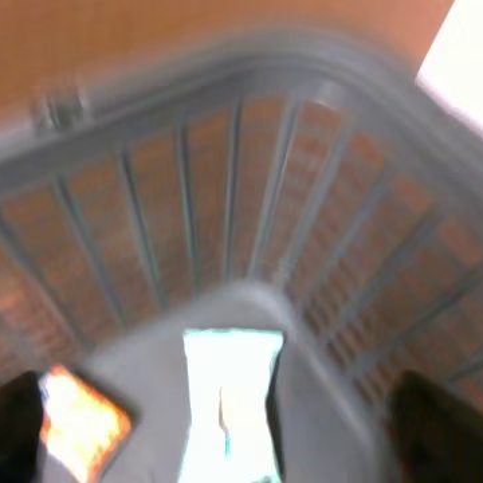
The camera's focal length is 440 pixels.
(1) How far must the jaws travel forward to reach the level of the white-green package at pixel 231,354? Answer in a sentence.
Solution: The remaining forward travel before the fingers are even with the white-green package at pixel 231,354 is 239 mm.
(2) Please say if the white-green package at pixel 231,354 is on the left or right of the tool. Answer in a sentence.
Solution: The lateral correction needed for the white-green package at pixel 231,354 is to the right.
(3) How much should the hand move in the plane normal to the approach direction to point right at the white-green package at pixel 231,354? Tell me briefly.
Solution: Move the gripper 14 mm right and 193 mm down.
